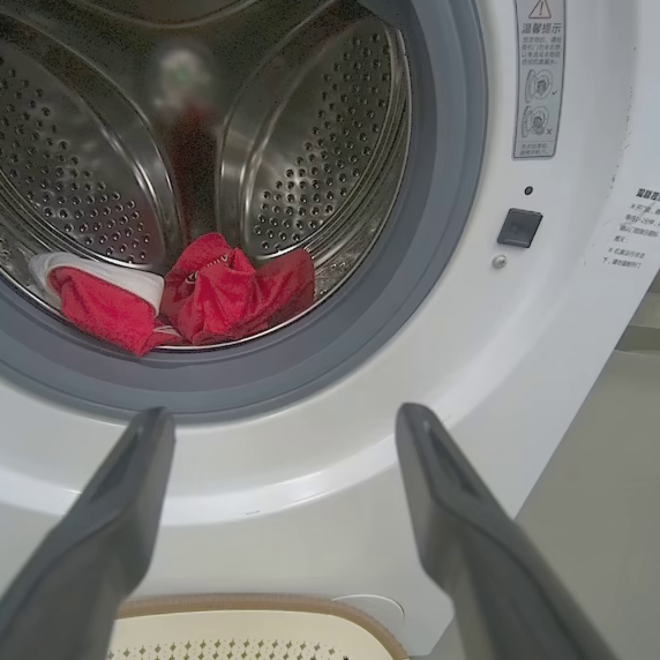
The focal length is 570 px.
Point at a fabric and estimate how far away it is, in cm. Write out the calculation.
Pixel: (229, 299)
Opposite edges: (236, 249), (236, 339)
Apparent size = 339 - 249 = 90 px
Real size ≈ 6.6 cm
Distance = focal length * real size / apparent size = 570 * 6.6 / 90 = 41.8 cm
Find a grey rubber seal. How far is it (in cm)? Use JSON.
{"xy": [244, 380], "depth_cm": 37.2}
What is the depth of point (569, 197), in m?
0.32
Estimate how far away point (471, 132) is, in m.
0.29
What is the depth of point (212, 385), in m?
0.37
